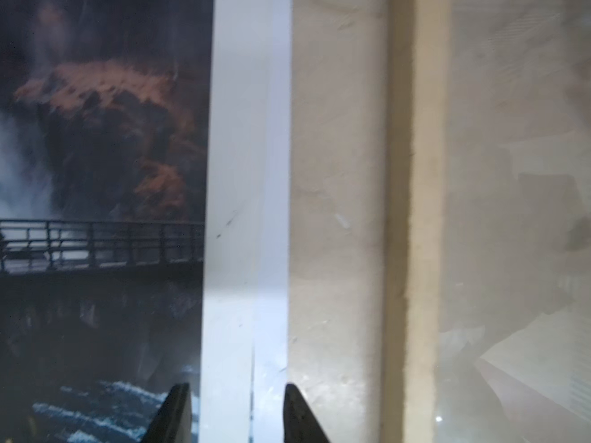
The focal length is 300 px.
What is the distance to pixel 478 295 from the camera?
168 mm

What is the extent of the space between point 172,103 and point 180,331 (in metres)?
0.10

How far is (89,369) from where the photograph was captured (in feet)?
0.43

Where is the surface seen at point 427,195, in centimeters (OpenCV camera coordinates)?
(5.6, -1.0, 14.7)

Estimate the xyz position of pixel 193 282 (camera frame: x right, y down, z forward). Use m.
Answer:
(-0.050, 0.028, 0.138)

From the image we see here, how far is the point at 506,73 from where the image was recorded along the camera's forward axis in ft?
0.53

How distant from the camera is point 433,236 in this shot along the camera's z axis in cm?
14.8

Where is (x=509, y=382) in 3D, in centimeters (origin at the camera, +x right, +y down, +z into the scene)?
(10.4, 7.6, 17.3)

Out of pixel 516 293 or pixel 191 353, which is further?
pixel 516 293

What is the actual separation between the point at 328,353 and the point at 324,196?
0.07 metres

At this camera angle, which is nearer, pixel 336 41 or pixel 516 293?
pixel 336 41

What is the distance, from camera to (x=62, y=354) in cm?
12.9

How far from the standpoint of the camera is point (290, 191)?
0.15m

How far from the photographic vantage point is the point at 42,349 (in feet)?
0.42

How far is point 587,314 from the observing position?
17.7 centimetres

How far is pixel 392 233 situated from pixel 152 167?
0.386ft

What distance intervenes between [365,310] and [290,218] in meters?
0.06

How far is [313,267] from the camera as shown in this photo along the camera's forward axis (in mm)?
153

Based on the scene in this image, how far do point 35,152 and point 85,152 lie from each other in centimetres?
2.4

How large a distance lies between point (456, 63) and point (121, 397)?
0.723 feet

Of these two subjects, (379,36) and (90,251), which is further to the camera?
(379,36)
